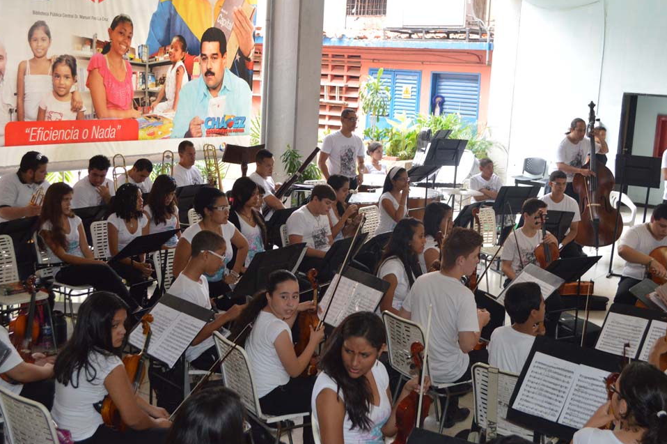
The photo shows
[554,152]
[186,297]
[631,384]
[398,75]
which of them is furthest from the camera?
[398,75]

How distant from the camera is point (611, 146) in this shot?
1293 cm

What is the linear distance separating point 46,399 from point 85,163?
5.22 m

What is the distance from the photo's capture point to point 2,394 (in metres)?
2.96

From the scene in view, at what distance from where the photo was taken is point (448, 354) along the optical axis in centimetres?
435

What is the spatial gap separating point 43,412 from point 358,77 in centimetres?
1687

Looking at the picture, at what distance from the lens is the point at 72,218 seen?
19.5 feet

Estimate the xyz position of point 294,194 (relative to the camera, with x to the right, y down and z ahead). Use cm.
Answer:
(-51, -36, 951)

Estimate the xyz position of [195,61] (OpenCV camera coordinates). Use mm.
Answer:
(-1883, -2193, 10092)

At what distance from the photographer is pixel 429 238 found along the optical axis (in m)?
5.73

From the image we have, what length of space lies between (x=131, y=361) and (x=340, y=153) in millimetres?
5642

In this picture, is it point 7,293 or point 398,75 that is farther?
point 398,75

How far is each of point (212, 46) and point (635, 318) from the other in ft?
25.6

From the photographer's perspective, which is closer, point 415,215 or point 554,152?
point 415,215

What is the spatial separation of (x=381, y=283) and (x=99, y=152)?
18.7 feet

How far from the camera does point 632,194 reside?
1367 cm

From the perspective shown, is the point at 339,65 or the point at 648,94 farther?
the point at 339,65

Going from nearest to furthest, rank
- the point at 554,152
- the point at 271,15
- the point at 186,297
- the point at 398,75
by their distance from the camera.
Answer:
the point at 186,297, the point at 271,15, the point at 554,152, the point at 398,75

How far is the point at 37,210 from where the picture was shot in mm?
6356

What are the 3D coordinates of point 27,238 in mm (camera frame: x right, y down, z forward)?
(-2333, 122, 5623)

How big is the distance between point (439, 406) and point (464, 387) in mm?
546

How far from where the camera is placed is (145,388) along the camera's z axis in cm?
515

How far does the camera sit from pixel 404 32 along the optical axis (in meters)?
18.6
